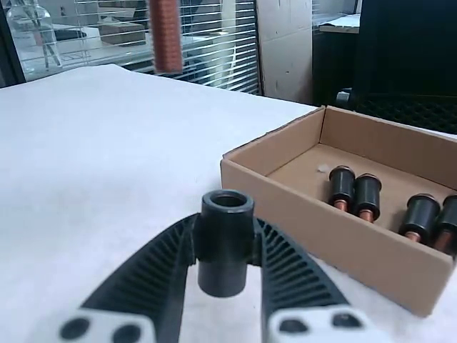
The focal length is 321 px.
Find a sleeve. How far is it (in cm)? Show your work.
Pixel: (226, 237)
Edge pixels: (224, 189), (230, 297)
Apparent size = sqrt((230 - 224)^2 + (297 - 189)^2) = 108 px
True size: about 4.2 cm
Distance = focal length * true size / apparent size = 321 * 4.2 / 108 = 12.5 cm
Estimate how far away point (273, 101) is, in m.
0.514
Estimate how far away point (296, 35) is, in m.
1.553
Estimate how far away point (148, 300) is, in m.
0.084
